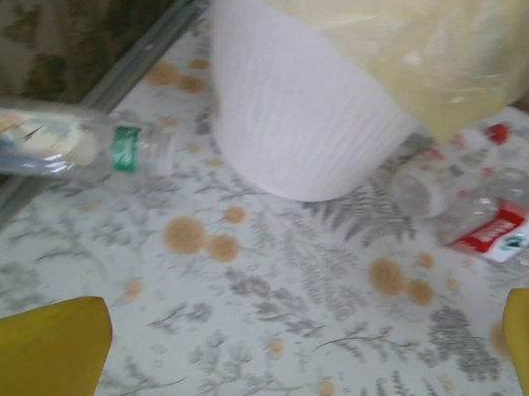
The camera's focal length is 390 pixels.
Query: Looking at this photo, which direction (right or left) should the gripper shift to line up with the green-capped bottle at (53, 138)?
Result: left
Query: To withdraw sideways from the red-labelled bottle at (499, 227), should the gripper move to the left or to the right?
Result: left
Query: With respect to the bin at (303, 119), is the red-labelled bottle at (499, 227) on the right or the left as seen in the photo?
Result: right
